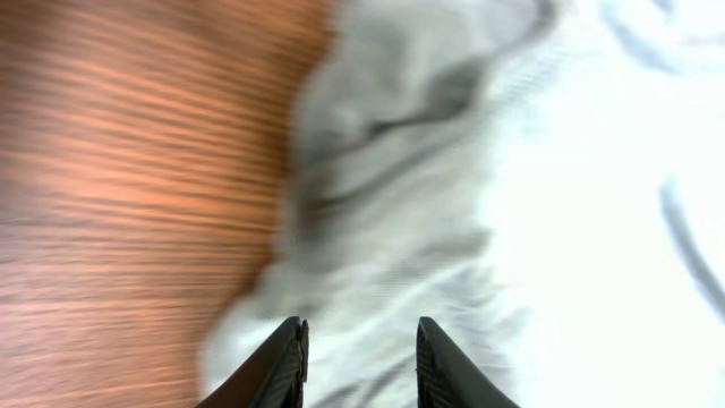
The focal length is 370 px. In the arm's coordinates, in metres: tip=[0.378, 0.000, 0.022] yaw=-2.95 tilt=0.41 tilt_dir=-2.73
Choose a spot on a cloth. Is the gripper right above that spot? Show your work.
Cloth: at (502, 126)
Spot straight below the gripper: (320, 269)
Error right in the picture ≈ 0.071 m
Error up in the picture ≈ 0.044 m
Picture right, in the arm's axes = (cos(yaw), sin(yaw)) = (cos(-2.95), sin(-2.95)) = (-0.982, -0.190)
Picture up, in the arm's axes = (-sin(yaw), cos(yaw)) = (0.190, -0.982)
Move = error right × picture right + error up × picture up = 0.071 × (-0.982, -0.190) + 0.044 × (0.190, -0.982) = (-0.061, -0.057) m
Target = tip + move = (0.378, 0.000) + (-0.061, -0.057) = (0.317, -0.057) m
Length of the move = √((-0.061)² + (-0.057)²) = 0.083 m
Lined up (within 0.02 m)? 0.083 ≥ 0.02, so no
